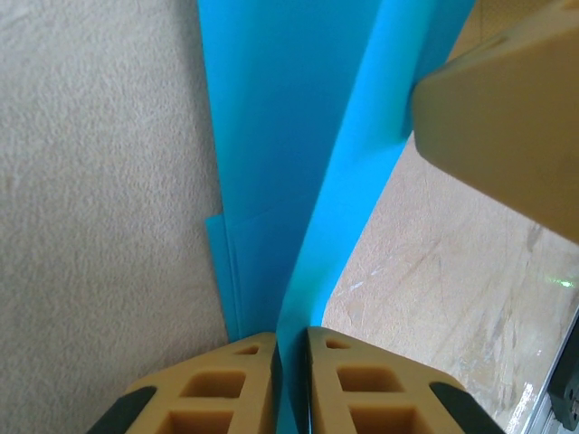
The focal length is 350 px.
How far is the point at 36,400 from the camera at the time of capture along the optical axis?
63 mm

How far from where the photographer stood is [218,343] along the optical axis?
8.4cm

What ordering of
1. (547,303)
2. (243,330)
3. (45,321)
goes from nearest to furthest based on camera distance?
(45,321) → (243,330) → (547,303)

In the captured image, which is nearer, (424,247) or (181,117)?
(181,117)

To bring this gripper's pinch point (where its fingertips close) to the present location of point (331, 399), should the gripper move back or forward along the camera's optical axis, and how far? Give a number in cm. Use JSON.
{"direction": "back", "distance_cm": 3.4}

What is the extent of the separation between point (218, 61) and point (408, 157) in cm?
7.3

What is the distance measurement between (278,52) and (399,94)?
2.8cm

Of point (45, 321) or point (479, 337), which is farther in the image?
point (479, 337)

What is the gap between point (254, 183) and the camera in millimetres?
77

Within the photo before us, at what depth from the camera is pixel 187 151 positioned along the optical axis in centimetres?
7.3

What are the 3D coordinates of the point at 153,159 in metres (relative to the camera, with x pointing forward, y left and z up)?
(0.069, 0.026, 0.011)

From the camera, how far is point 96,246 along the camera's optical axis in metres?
0.065

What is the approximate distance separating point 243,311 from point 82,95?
2.18 inches

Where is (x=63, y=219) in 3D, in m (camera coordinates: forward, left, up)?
(0.062, 0.039, -0.001)

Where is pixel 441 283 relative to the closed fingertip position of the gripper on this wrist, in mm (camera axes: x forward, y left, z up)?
(48, -62, 6)

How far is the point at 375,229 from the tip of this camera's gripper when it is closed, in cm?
4.5

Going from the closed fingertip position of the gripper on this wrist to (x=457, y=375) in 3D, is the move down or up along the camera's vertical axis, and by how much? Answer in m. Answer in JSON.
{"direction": "down", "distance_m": 0.041}

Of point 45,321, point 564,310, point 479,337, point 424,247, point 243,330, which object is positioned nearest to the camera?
point 45,321

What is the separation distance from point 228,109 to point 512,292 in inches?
7.43

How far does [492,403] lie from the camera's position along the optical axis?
0.195 meters

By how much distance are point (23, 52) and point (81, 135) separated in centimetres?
1.4

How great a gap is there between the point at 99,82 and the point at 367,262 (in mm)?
87

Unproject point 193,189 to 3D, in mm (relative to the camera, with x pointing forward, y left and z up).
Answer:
(75, 20, 5)

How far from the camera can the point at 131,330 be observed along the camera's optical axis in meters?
0.071

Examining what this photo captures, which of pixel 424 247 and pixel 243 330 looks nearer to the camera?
pixel 243 330

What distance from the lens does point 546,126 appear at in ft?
0.150

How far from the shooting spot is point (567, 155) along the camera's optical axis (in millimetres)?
45
